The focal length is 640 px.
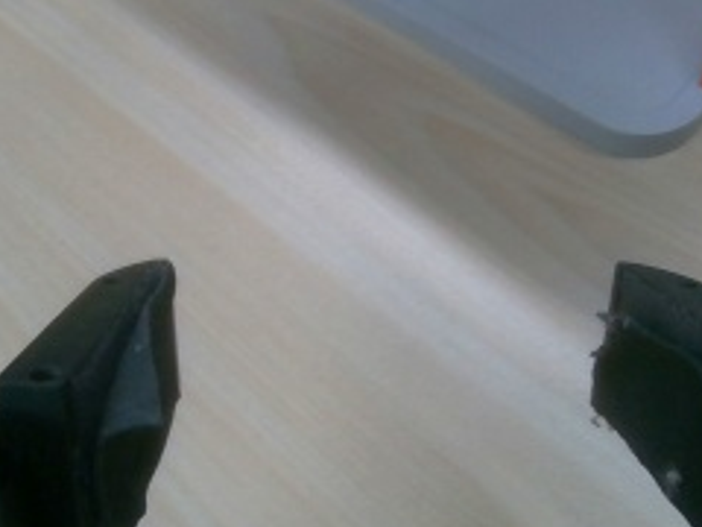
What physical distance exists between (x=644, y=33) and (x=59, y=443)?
0.674 ft

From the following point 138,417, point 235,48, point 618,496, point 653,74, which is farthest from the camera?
point 235,48

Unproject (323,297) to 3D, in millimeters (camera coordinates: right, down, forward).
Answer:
(-9, 10, 196)

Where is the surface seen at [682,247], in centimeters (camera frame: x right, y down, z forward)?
(9.2, -0.4, 17.8)

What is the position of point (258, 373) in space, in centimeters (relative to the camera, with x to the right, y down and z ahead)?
(-2.8, 3.3, 19.1)

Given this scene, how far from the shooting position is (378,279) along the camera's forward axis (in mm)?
194

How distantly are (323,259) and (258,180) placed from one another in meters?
0.039

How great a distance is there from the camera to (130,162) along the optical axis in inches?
9.13

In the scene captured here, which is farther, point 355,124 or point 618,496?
point 355,124

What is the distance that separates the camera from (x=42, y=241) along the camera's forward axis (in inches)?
8.92

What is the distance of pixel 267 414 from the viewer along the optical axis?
0.186m

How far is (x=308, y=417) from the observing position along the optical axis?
7.20 inches

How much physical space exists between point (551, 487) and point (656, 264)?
67mm

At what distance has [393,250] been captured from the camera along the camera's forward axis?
0.644ft

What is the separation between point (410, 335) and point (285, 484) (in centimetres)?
5.5

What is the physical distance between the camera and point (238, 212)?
21.4 centimetres

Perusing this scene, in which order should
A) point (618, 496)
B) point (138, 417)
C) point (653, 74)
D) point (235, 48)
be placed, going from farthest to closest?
1. point (235, 48)
2. point (653, 74)
3. point (618, 496)
4. point (138, 417)

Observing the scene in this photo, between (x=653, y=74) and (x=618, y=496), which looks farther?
(x=653, y=74)

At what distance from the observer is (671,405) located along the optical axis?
8.2cm

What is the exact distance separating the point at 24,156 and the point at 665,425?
24.2 centimetres

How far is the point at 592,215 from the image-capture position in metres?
0.187

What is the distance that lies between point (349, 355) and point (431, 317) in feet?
0.086

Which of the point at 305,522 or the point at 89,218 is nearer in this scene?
the point at 305,522
